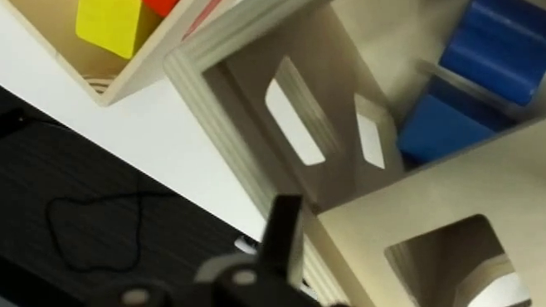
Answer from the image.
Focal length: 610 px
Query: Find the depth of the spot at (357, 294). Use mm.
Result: Somewhere near 199 mm.
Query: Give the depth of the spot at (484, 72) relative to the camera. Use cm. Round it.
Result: It's 24 cm away.
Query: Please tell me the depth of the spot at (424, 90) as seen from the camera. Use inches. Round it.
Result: The camera is 11 in from the spot at (424, 90).
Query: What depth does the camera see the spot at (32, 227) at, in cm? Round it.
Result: The depth is 163 cm.
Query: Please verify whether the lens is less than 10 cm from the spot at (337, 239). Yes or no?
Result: no
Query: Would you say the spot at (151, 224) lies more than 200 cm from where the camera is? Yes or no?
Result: no
